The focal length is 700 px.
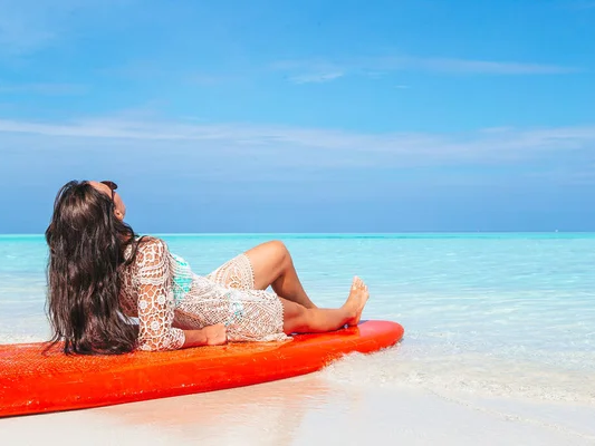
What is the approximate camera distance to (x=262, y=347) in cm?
341

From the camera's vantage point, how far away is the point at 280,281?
3.87 meters

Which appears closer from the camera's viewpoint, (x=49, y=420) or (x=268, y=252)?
(x=49, y=420)

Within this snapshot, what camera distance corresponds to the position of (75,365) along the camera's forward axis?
2871mm

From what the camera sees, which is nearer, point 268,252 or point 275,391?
point 275,391

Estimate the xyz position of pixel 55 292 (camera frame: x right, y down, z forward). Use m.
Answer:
(-1.05, 0.30, 3.06)

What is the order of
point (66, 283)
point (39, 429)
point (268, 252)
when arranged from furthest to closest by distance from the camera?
point (268, 252) > point (66, 283) > point (39, 429)

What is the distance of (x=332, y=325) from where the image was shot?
4048 millimetres

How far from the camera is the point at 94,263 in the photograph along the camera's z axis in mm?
2931

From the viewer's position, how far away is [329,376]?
3.36 m

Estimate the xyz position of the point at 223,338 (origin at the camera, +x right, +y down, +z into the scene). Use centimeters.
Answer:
(-36, 56, 344)

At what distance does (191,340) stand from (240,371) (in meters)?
0.31

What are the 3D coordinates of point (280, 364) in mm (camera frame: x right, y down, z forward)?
(-78, 659, 3291)

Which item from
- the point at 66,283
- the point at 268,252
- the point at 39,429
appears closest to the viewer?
the point at 39,429

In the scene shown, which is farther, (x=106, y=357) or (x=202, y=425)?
(x=106, y=357)

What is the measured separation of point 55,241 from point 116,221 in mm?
266

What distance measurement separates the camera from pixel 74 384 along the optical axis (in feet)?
9.05

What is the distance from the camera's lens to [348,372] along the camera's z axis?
339 cm

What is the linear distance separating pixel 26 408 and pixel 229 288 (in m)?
1.13

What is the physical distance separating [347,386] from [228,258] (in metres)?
12.0

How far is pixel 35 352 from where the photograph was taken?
3166 millimetres

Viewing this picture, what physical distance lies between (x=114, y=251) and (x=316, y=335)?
54.5 inches

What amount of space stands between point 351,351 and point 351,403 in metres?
0.84
